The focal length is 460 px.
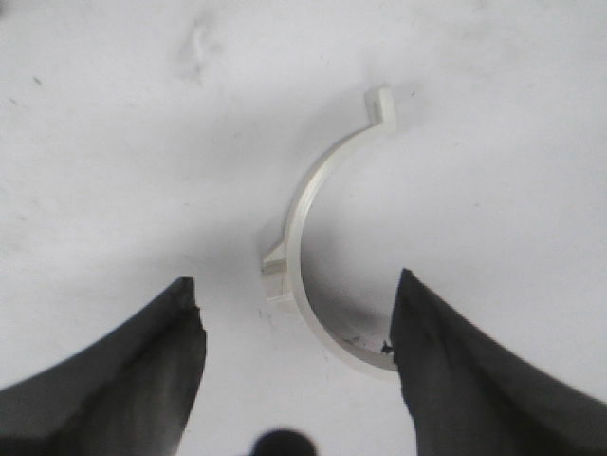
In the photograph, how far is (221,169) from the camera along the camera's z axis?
8.67 inches

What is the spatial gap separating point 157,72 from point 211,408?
160 millimetres

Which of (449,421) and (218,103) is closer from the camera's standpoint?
(449,421)

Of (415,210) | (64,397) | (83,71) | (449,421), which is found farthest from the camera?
(415,210)

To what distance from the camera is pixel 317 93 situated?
8.77 inches

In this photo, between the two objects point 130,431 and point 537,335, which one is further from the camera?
point 537,335

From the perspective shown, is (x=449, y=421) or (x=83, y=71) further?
(x=83, y=71)

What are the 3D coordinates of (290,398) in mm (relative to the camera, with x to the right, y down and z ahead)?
(-7, 95, 231)

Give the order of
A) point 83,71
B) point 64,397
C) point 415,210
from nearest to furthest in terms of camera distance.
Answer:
point 64,397
point 83,71
point 415,210

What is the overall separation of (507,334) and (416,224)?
3.03 inches

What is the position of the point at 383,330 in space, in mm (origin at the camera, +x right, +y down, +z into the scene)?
(40, 62, 234)

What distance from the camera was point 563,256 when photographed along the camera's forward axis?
246 millimetres

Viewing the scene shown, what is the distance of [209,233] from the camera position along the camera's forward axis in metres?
0.221

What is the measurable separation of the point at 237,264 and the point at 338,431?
0.324 feet

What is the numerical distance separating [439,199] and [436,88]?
0.055 metres

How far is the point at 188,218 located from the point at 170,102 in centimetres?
5.5

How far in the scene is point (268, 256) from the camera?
0.715ft

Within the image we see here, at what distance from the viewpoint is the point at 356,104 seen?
0.225 meters

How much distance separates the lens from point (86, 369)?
3.00 inches

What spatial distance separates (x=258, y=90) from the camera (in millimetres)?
219

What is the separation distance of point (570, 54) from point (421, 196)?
0.104 m

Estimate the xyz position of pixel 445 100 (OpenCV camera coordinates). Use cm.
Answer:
(7.0, -5.3, 23.1)

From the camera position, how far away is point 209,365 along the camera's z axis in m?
0.225
